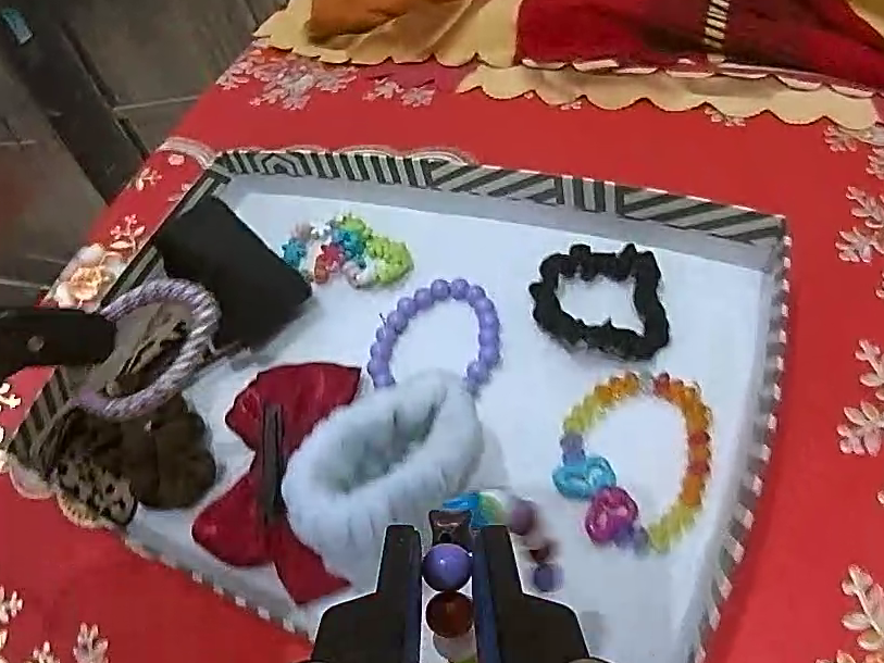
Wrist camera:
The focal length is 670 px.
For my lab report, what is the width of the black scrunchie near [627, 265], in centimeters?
Just about 5.7 centimeters.

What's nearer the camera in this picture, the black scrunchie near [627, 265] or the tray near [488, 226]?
The black scrunchie is closer to the camera.

